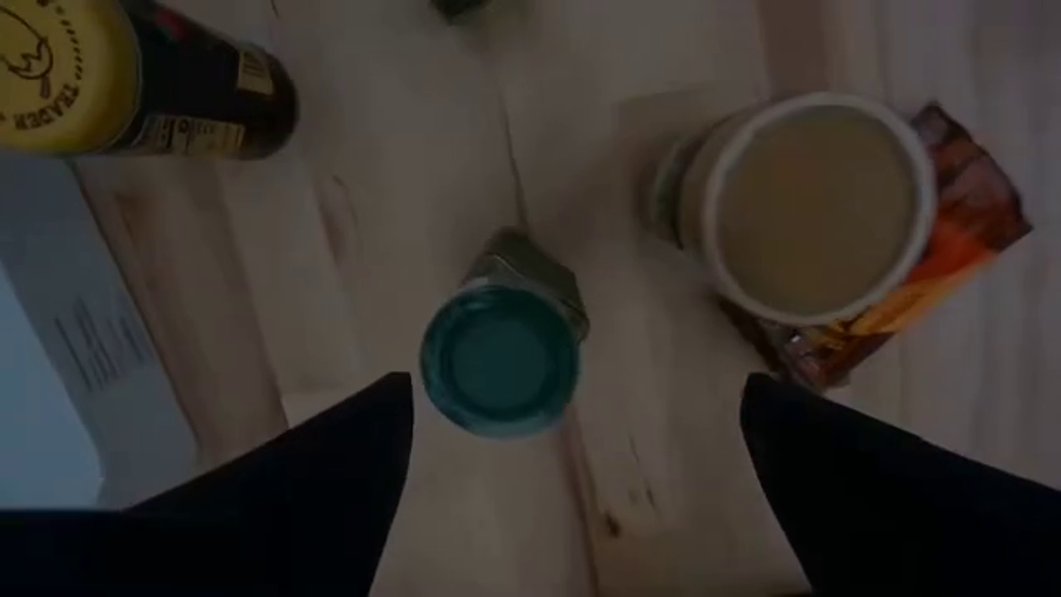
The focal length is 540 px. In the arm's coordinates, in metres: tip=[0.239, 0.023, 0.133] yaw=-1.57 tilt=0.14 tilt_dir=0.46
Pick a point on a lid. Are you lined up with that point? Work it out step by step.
Lid: pixel (499, 350)
Spot straight below the gripper: (577, 270)
Gap right in the picture ≈ -0.017 m
Gap up in the picture ≈ 0.010 m (measured parallel to the ground, though from here the point appears below the landing spot)
Picture right, in the arm's axes = (cos(yaw), sin(yaw)) = (cos(-1.57), sin(-1.57)) = (0.001, -1.000)
Picture up, in the arm's axes = (-sin(yaw), cos(yaw)) = (1.000, 0.001)
Move = gap right · picture right + gap up · picture up = -0.017 · (0.001, -1.000) + 0.010 · (1.000, 0.001) = (0.010, 0.017) m
Goal = tip + move = (0.239, 0.023) + (0.010, 0.017) = (0.249, 0.040) m
Length of the move = √(0.010² + 0.017²) = 0.01972 m
Lined up (within 0.02 m)? 0.01972 < 0.02, so yes
